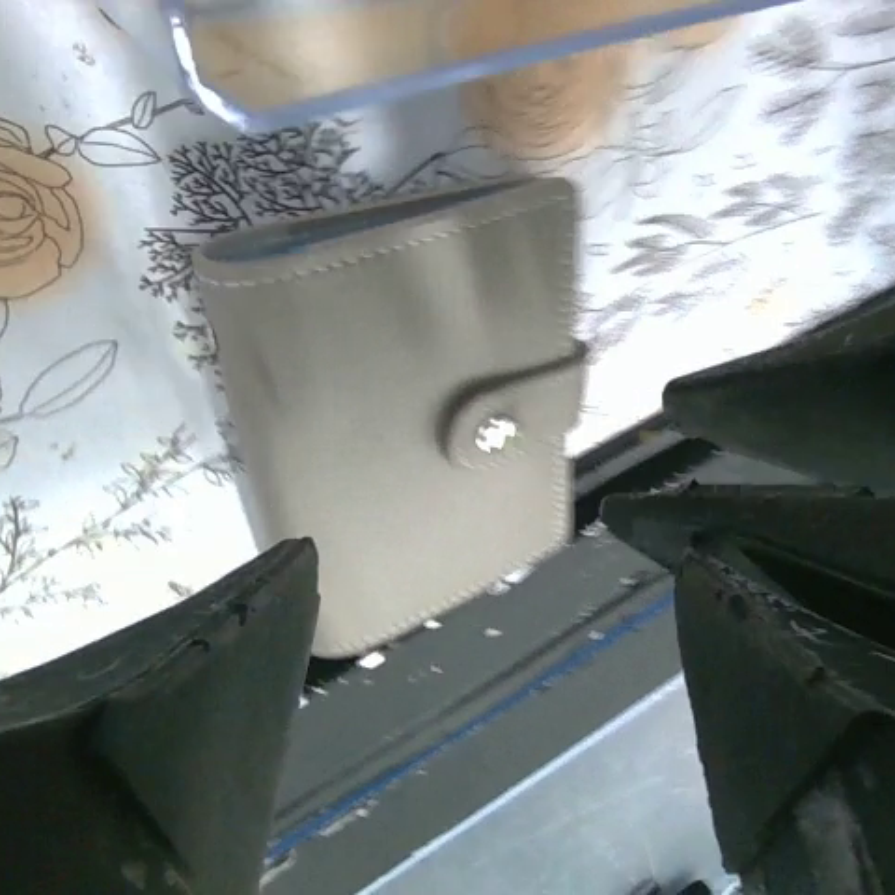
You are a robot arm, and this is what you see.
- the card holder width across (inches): 3.2
